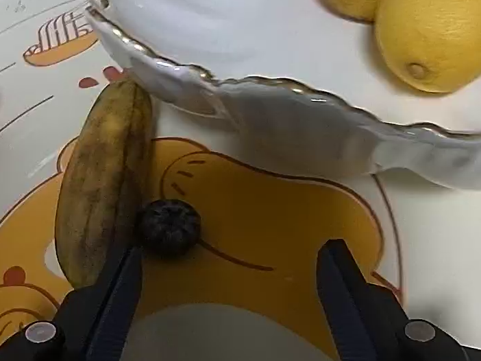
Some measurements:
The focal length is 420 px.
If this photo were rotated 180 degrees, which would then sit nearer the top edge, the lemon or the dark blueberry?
the dark blueberry

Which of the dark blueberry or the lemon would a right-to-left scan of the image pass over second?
the dark blueberry

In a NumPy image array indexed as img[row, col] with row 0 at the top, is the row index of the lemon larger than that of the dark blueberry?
no

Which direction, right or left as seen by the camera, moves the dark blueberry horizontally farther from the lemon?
left

